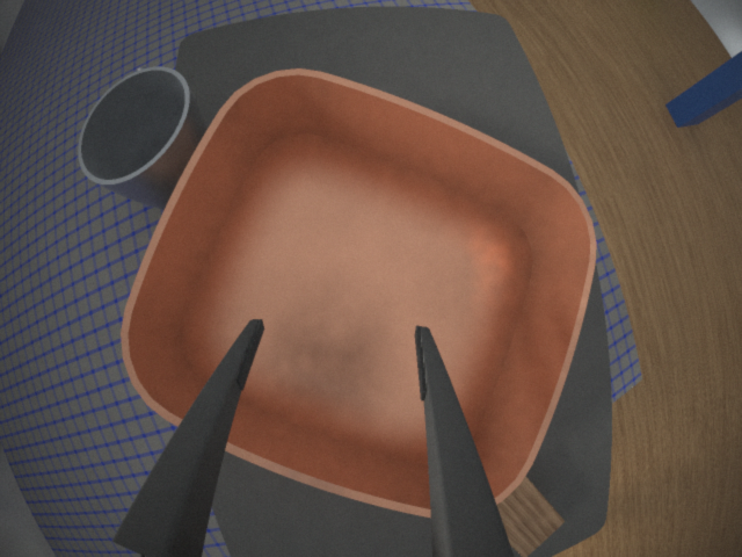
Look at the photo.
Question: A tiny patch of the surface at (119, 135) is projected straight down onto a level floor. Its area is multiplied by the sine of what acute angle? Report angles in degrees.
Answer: About 6°.

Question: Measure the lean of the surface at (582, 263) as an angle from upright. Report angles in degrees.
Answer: About 1°.

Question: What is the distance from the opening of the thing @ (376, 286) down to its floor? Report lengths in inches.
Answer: About 3 in.

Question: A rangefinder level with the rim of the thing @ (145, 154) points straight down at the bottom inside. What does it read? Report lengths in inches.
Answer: About 3 in.

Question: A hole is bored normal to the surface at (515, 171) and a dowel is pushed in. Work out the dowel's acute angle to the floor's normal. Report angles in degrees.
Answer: About 90°.

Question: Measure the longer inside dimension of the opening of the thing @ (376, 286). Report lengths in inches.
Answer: About 10 in.

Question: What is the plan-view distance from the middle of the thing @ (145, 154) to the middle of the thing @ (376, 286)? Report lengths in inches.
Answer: About 8 in.

